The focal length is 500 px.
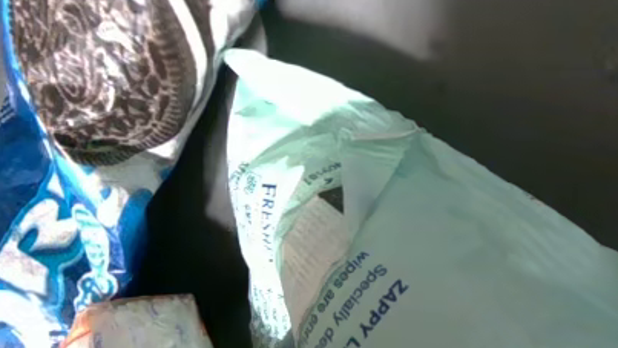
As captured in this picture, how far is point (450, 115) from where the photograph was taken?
91mm

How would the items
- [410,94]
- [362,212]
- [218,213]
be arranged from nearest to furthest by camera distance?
[362,212] < [410,94] < [218,213]

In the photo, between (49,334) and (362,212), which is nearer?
(362,212)

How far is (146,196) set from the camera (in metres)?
0.098

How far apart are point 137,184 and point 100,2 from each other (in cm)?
3.3

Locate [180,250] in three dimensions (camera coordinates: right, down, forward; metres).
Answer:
(-0.031, 0.019, 0.125)

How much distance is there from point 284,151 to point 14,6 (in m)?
0.051

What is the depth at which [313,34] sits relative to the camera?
0.322 feet

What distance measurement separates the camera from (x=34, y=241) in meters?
0.118

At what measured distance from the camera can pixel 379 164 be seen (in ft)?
0.252

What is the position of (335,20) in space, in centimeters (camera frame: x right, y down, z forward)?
(0.5, -3.0, 9.6)

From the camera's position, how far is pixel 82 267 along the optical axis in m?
0.114

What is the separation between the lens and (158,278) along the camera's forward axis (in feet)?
0.426

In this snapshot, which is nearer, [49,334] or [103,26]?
[103,26]

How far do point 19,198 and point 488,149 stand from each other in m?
0.107

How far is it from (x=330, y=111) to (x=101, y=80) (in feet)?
0.124

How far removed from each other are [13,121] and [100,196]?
1.98 inches

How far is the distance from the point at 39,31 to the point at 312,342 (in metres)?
0.066

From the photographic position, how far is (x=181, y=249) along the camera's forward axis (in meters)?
0.125

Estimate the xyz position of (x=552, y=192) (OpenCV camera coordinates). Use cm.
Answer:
(4.5, 0.3, 8.8)

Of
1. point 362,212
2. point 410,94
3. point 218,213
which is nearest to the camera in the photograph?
point 362,212

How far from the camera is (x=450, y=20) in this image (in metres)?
0.087

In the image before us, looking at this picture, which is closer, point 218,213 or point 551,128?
point 551,128
